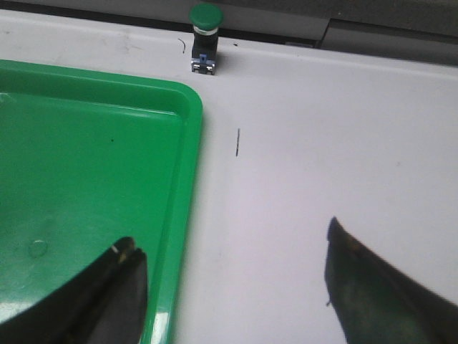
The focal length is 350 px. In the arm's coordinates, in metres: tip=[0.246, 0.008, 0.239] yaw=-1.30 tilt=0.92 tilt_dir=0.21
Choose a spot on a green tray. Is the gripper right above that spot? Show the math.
Green tray: pixel (99, 147)
Spot straight below the gripper: (218, 337)
Error right in the picture ~ -0.129 m
Error up in the picture ~ 0.183 m
Picture right, in the arm's axes = (cos(yaw), sin(yaw)) = (cos(-1.30), sin(-1.30)) = (0.267, -0.964)
Picture up, in the arm's axes = (-sin(yaw), cos(yaw)) = (0.964, 0.267)
Move = error right * picture right + error up * picture up = -0.129 * (0.267, -0.964) + 0.183 * (0.964, 0.267) = (0.142, 0.173) m
Goal = tip + move = (0.246, 0.008) + (0.142, 0.173) = (0.388, 0.181) m
Distance to move = sqrt(0.142**2 + 0.173**2) = 0.224 m
Lined up (within 0.02 m)? 0.224 >= 0.02, so no
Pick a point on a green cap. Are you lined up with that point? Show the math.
Green cap: pixel (205, 16)
Spot straight below the gripper: (218, 337)
Error right in the picture ~ -0.016 m
Error up in the picture ~ 0.309 m
Picture right, in the arm's axes = (cos(yaw), sin(yaw)) = (cos(-1.30), sin(-1.30)) = (0.267, -0.964)
Picture up, in the arm's axes = (-sin(yaw), cos(yaw)) = (0.964, 0.267)
Move = error right * picture right + error up * picture up = -0.016 * (0.267, -0.964) + 0.309 * (0.964, 0.267) = (0.294, 0.098) m
Goal = tip + move = (0.246, 0.008) + (0.294, 0.098) = (0.540, 0.106) m
Distance to move = sqrt(0.294**2 + 0.098**2) = 0.310 m
Lined up (within 0.02 m)? 0.310 >= 0.02, so no
